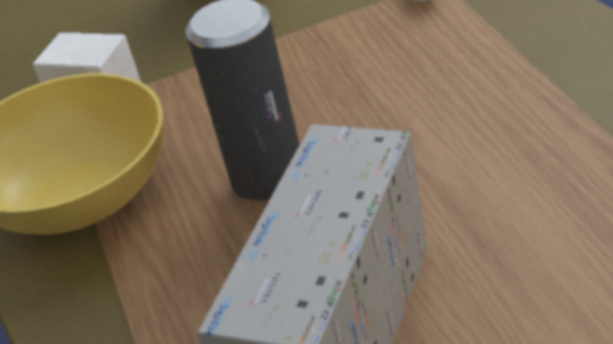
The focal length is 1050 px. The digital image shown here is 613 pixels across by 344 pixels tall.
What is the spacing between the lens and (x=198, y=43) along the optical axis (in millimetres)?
638

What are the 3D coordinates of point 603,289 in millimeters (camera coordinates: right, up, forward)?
(171, -68, 603)

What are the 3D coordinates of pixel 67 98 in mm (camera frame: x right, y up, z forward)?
(-179, 55, 791)

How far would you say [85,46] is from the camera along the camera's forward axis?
812 millimetres

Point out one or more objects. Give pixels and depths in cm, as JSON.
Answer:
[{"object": "bowl", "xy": [58, 153], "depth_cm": 78.9}, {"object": "can", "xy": [245, 94], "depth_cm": 65.4}]

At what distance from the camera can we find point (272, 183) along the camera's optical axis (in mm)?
701

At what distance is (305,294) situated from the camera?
1.678ft

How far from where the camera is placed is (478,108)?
0.754 m

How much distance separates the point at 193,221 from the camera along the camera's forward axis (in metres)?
0.715

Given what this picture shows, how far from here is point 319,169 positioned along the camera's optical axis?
583mm

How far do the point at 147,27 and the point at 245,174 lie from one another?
0.937 ft

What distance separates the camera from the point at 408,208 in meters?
0.606
